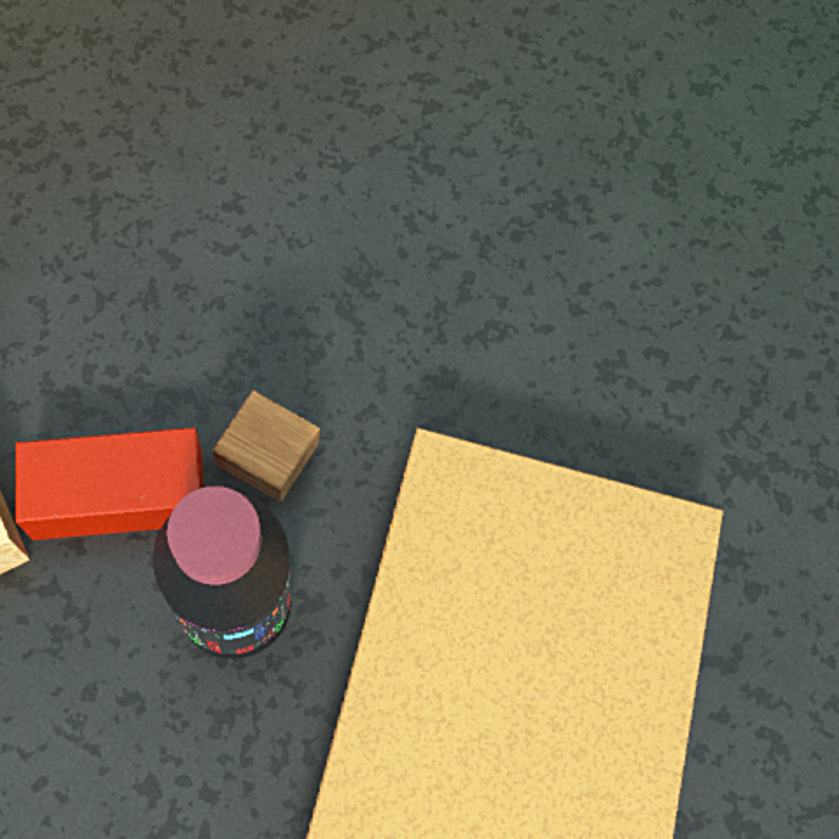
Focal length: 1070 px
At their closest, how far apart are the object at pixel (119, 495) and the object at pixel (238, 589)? 0.5in
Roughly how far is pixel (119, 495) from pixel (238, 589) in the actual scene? 4.0in
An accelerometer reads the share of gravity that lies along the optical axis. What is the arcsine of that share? 68 deg
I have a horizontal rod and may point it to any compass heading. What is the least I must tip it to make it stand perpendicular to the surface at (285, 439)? 90 deg
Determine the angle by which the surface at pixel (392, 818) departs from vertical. 90 deg
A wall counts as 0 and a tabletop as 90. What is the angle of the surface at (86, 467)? 90 deg
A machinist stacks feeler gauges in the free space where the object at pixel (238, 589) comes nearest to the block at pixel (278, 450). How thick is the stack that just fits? 0.9in
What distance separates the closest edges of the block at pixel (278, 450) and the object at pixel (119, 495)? 0.2in
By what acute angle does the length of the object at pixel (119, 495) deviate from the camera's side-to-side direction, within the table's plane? 7 deg
